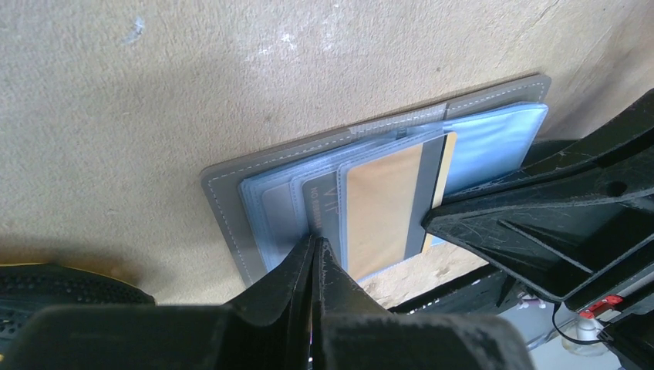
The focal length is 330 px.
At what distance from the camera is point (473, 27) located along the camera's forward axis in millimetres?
121

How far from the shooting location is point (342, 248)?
0.537ft

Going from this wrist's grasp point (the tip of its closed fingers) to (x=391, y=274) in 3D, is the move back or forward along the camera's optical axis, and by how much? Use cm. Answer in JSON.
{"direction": "forward", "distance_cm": 8.3}

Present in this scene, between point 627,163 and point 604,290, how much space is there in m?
0.06

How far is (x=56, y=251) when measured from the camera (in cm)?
11.2

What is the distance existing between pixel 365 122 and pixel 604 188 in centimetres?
10.7

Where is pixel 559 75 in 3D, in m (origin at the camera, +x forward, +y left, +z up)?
(0.160, -0.111, 0.055)

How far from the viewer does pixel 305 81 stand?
10.8 cm

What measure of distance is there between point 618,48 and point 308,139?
16.8 cm

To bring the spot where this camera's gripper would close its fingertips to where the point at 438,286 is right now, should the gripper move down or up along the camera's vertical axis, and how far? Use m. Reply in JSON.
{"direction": "down", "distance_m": 0.063}

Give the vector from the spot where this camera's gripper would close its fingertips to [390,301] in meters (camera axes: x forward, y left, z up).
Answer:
(0.115, -0.054, -0.066)

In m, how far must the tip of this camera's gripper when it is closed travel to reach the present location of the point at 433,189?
0.06

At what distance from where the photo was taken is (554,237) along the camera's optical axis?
0.531 ft

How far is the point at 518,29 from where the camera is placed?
13.1cm

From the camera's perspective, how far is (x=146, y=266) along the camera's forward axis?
0.13 meters

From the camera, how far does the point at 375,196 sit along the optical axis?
5.85 inches

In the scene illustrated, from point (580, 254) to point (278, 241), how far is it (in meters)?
0.14

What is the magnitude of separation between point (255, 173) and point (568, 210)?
14.2 centimetres

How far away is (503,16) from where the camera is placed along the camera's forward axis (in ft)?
0.41

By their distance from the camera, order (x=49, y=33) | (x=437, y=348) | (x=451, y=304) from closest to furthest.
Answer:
(x=437, y=348) → (x=49, y=33) → (x=451, y=304)

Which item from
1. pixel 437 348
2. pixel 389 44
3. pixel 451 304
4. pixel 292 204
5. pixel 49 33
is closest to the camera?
pixel 437 348

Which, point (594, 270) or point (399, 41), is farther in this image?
point (594, 270)

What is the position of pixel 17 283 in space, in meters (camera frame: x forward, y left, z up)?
(0.097, 0.093, -0.028)

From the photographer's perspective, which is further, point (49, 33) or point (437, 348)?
point (49, 33)

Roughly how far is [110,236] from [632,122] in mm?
224

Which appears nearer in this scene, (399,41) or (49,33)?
(49,33)

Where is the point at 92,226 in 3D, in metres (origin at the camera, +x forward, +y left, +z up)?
(0.111, 0.082, -0.013)
